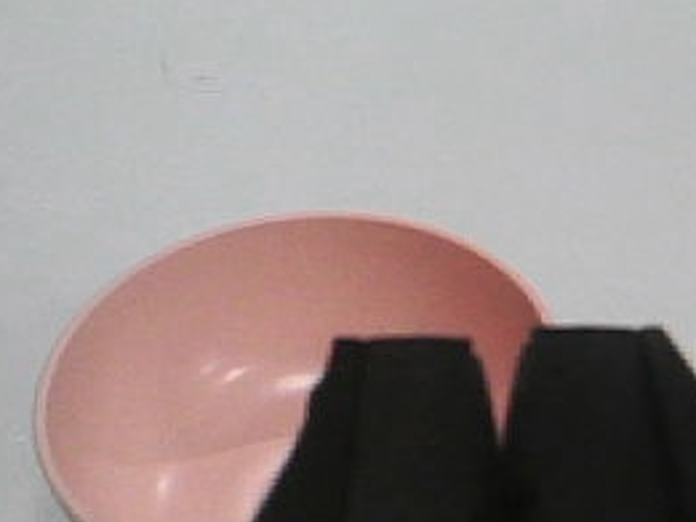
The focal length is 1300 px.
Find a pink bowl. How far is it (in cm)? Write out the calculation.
Position in the image: (172, 395)
Endpoints: (60, 495), (473, 250)
Apparent span = sqrt((473 - 60)^2 + (495 - 250)^2) = 480 px
True span ≈ 13.1 cm
Depth = focal length * true span / apparent span = 1300 * 13.1 / 480 = 35.5 cm
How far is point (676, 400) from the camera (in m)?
0.100
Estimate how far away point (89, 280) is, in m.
0.462
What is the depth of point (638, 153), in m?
0.532
